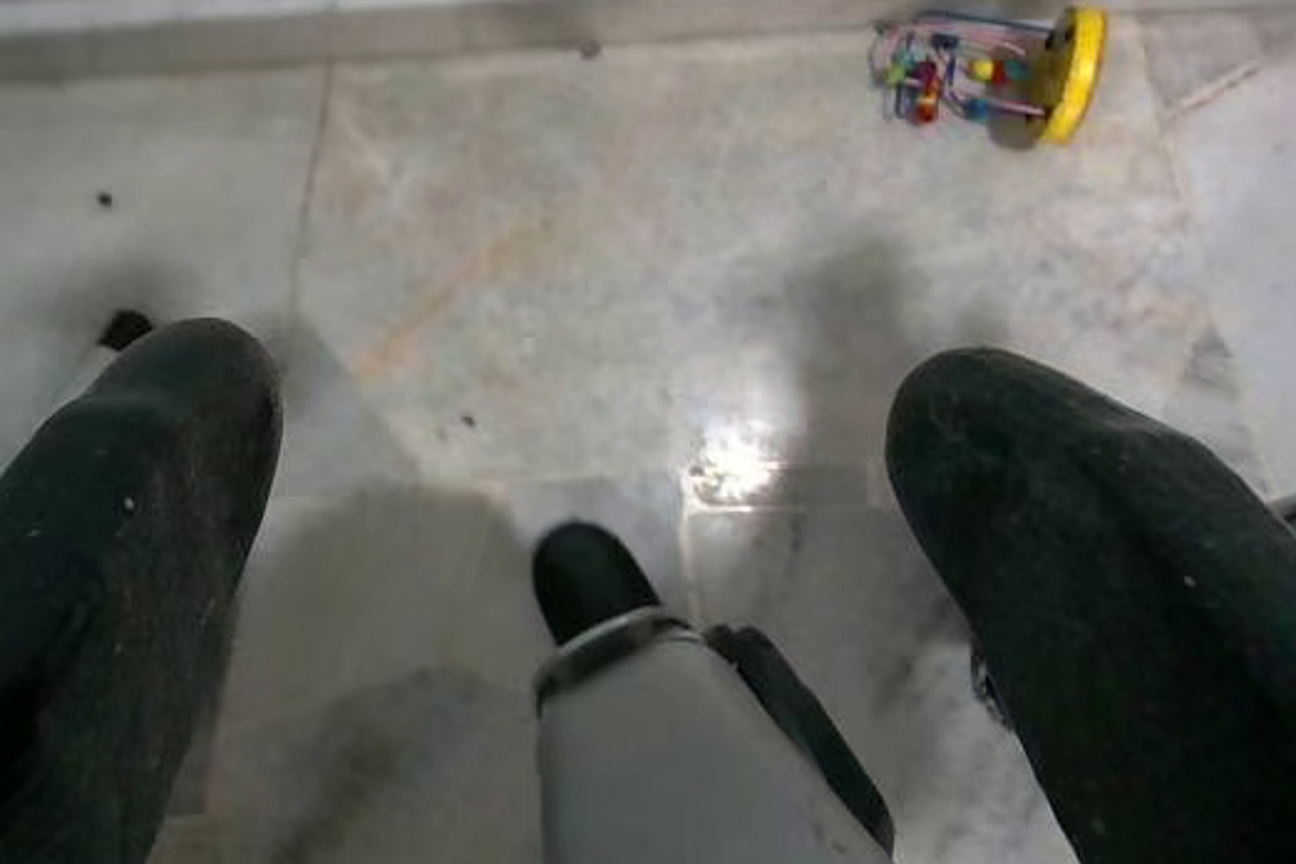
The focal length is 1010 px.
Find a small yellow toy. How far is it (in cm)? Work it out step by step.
Pixel: (986, 68)
Endpoints: (875, 75), (1096, 75)
Size in pixels = 1096 - 875 = 221 px
Real size ≈ 13.3 cm
Depth = focal length · real size / size in pixels = 1010 · 13.3 / 221 = 60.8 cm
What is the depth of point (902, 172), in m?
0.68
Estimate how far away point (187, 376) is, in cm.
8.7
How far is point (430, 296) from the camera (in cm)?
66.9
